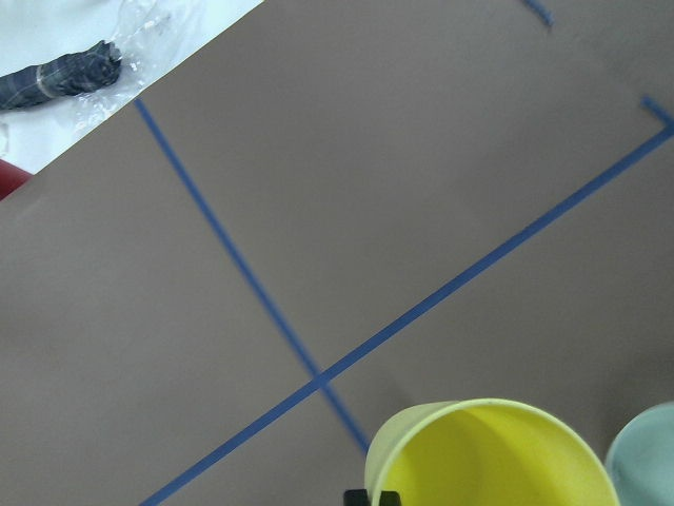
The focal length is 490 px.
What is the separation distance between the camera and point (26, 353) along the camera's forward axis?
21.26 inches

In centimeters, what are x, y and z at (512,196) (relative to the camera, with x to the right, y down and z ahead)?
(15.9, -5.4, 44.5)

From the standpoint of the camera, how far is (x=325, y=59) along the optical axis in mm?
529

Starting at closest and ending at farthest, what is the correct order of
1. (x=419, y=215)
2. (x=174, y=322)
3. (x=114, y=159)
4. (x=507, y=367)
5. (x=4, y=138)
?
(x=507, y=367) → (x=419, y=215) → (x=174, y=322) → (x=114, y=159) → (x=4, y=138)

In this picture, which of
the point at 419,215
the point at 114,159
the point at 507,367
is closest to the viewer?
the point at 507,367

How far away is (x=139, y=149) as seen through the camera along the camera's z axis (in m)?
0.564

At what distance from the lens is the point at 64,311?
54.0 cm

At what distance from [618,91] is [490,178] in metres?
0.138

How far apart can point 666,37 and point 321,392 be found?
1.478 feet

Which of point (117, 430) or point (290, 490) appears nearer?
point (290, 490)

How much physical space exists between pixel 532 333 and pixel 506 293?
0.040 m

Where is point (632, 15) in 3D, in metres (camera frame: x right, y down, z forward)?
(0.276, -0.225, 0.455)

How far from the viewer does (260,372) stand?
1.534 ft

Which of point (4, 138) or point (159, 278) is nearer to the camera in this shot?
point (159, 278)

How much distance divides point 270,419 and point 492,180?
0.302m

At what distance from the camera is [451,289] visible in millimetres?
440

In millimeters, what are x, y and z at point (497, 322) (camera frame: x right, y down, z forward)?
(139, 57, 424)

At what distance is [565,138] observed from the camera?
0.445 meters

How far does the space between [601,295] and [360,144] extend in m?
0.260

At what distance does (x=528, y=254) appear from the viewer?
430 mm

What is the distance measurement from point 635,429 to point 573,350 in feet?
0.237

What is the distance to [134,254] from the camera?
53.4cm

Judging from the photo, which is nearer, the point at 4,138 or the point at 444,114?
the point at 444,114
